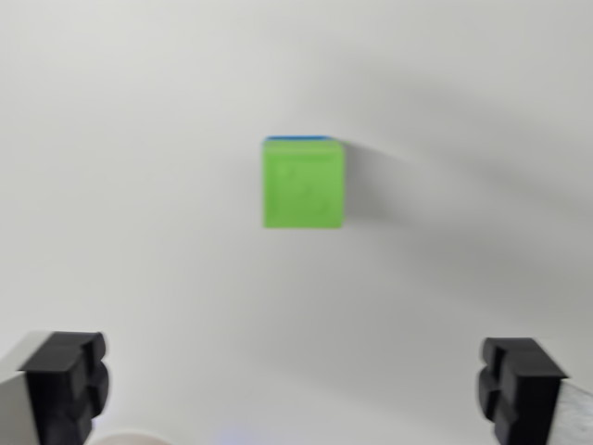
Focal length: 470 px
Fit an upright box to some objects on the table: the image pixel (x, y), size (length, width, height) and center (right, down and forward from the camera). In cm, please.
- green cube block: [303, 176], [5.3, 5.2, 10.5], [0.6, -3.7, 35.4] cm

